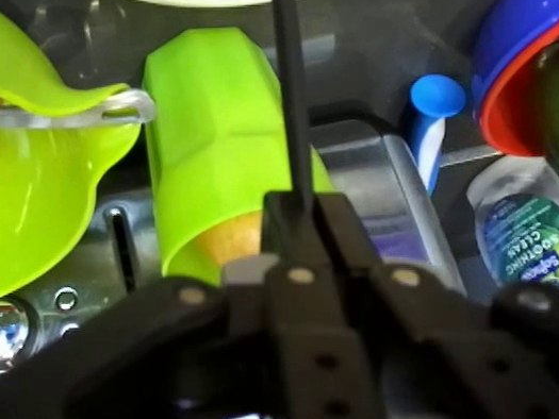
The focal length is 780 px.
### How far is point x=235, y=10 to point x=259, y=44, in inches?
~1.2in

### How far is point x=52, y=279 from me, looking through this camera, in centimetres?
~38.2cm

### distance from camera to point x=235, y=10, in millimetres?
~369mm

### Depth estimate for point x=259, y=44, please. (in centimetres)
~39.4cm

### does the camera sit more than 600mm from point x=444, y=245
Nope

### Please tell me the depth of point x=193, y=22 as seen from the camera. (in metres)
~0.367m

